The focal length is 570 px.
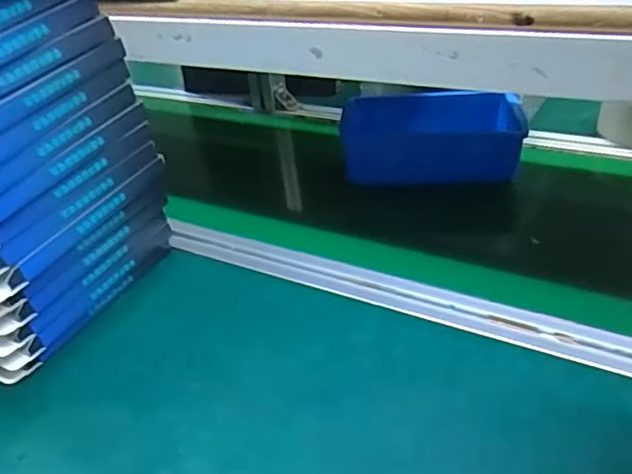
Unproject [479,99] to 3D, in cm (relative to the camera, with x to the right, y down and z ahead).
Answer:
(19.5, -16.4, 68.0)

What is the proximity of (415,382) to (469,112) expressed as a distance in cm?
39.6

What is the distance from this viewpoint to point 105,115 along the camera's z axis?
45.3cm

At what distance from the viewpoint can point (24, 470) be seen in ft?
1.230

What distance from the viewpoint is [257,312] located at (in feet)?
1.588

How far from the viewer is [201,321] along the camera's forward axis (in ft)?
1.571

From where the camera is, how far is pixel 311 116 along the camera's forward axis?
84.1cm

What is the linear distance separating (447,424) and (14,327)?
1.042 feet

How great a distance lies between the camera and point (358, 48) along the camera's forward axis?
1.344ft

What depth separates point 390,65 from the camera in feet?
1.318

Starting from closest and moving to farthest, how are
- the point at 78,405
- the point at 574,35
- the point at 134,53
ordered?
the point at 574,35, the point at 78,405, the point at 134,53

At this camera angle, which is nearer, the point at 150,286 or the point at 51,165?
the point at 51,165

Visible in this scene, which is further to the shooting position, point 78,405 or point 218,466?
point 78,405

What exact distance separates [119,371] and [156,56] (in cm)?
26.3

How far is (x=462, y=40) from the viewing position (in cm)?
36.7

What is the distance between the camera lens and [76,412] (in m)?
0.408

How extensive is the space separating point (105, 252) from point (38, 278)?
0.232 feet

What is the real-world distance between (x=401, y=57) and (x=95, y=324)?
0.332m

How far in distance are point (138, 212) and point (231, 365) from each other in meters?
0.171

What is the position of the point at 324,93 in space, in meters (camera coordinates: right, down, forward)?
(0.013, -0.227, 0.903)

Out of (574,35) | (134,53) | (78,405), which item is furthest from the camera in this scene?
(134,53)

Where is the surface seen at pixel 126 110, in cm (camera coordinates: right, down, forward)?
(-15.6, -10.5, 47.1)

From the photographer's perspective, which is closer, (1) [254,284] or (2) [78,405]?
(2) [78,405]
